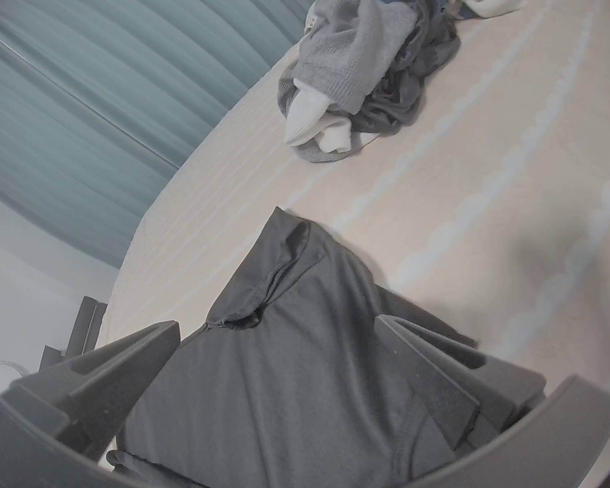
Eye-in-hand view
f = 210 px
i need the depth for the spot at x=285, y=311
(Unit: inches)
Its depth is about 7.6 inches.

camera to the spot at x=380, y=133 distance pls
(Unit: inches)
Maybe 8.5 inches.

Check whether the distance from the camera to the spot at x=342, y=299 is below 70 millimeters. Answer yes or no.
no

